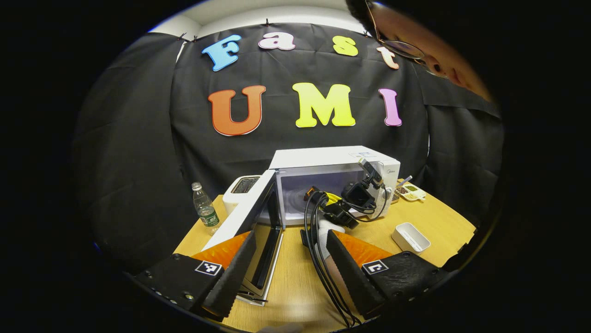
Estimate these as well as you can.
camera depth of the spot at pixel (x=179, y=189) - 607mm
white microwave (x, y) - (x=332, y=159)
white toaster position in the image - (x=238, y=187)
